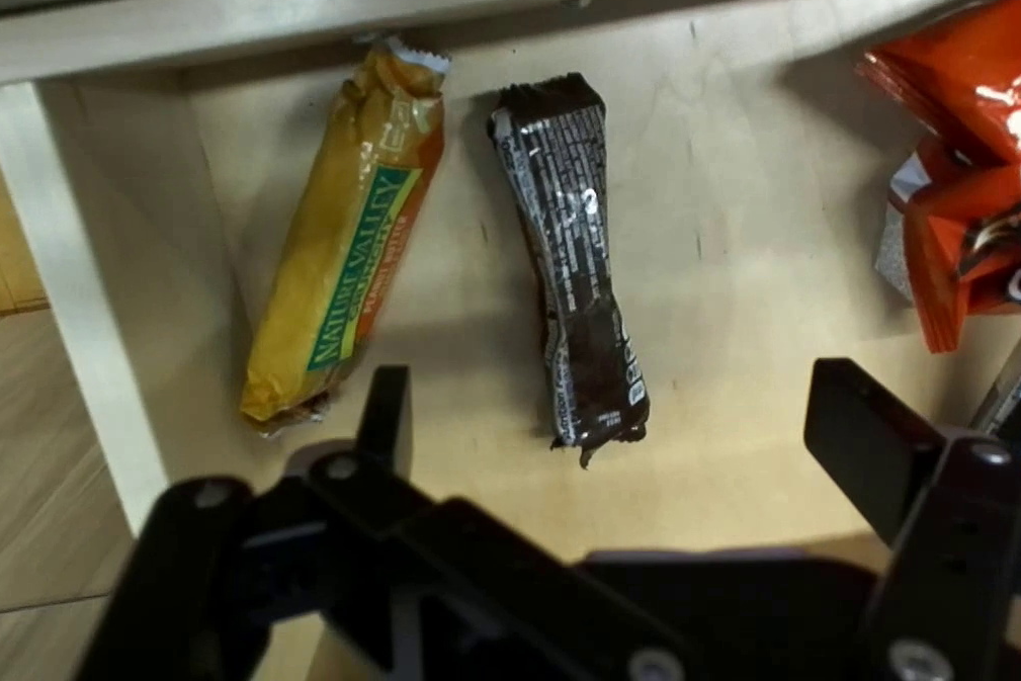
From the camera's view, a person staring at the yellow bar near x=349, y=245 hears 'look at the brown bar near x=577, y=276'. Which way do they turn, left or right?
right
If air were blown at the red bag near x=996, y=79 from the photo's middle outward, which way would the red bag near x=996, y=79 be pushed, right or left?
right
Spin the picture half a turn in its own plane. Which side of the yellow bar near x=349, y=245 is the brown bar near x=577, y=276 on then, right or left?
left
